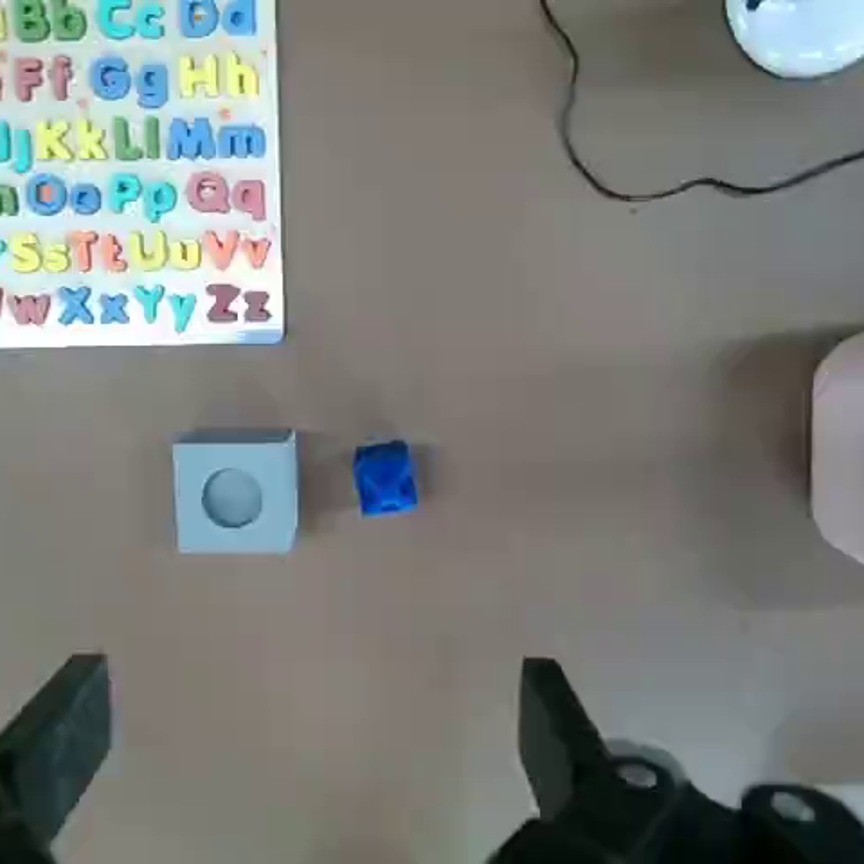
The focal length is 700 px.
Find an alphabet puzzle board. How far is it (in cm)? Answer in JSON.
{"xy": [103, 143], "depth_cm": 58.3}
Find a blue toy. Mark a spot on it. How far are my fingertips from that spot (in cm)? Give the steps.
Where the fingertips would meet: pixel (318, 668), depth ≈ 15.6 cm
Blue toy: pixel (382, 467), depth ≈ 56.5 cm
Ahead = object depth - fingertip depth = 56.5 - 15.6 = 40.9 cm
Right of the fingertips ≈ 3.0 cm
Down from the fingertips ≈ -3.0 cm
Total distance = √(ahead² + right² + down²) = √(40.9² + 3.0² + (-3.0)²) = 41.1 cm
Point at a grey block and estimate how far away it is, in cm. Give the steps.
Position in the image: (234, 476)
Edge pixels: (175, 492), (297, 492)
Apparent size = 297 - 175 = 122 px
Physical size ≈ 9.8 cm
Distance from the camera = focal length · physical size / apparent size = 700 · 9.8 / 122 = 56.2 cm
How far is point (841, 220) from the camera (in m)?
0.591
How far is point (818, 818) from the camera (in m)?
0.086
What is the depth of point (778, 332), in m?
0.607
